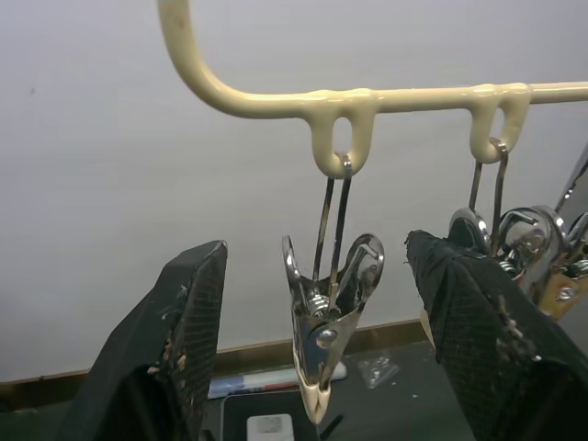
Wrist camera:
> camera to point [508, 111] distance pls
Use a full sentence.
The z-distance from the camera to point [508, 111] is 15.7 cm.
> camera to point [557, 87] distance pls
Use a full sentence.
The z-distance from the camera to point [557, 87] is 15.8 cm.
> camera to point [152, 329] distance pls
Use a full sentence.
The z-distance from the camera to point [152, 329] is 6.4 cm.
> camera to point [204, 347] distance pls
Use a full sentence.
The z-distance from the camera to point [204, 347] is 7.8 cm.
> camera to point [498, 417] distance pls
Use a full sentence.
The z-distance from the camera to point [498, 417] is 6.5 cm.
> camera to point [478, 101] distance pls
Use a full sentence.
The z-distance from the camera to point [478, 101] is 14.6 cm.
